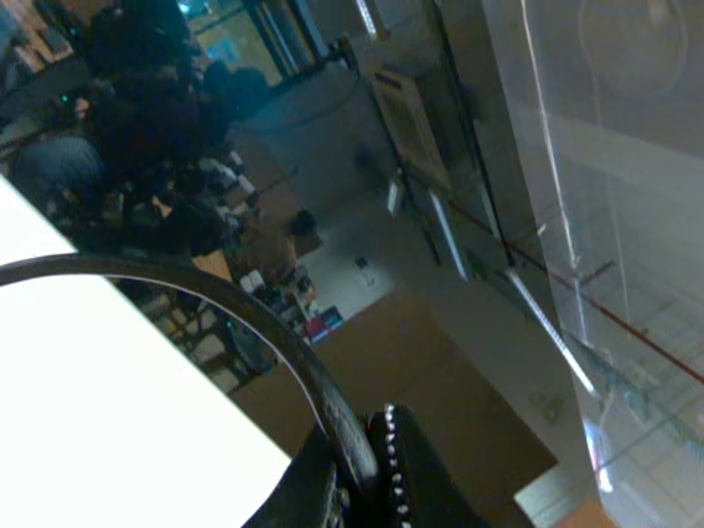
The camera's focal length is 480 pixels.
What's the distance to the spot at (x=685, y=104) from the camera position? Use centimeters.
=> 62.3
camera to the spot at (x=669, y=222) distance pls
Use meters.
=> 0.750
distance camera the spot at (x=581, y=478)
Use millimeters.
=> 1123
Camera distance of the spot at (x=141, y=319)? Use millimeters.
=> 448
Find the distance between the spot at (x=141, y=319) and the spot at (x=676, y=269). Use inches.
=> 32.8
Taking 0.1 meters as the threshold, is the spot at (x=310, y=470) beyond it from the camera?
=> no
